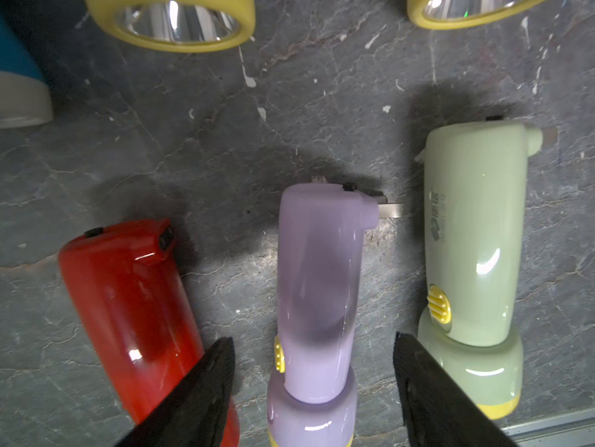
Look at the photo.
The distance from the gripper fingertips to the metal plug prong at pixel (387, 207) is what?
around 7.0 centimeters
How far is it, along the gripper's heading, from the fingertips to the purple flashlight at pixel (318, 287)?
around 1.3 centimeters
How far apart sideways are the gripper tips and the purple flashlight at pixel (318, 287), and in what direction?
0.1 centimeters right
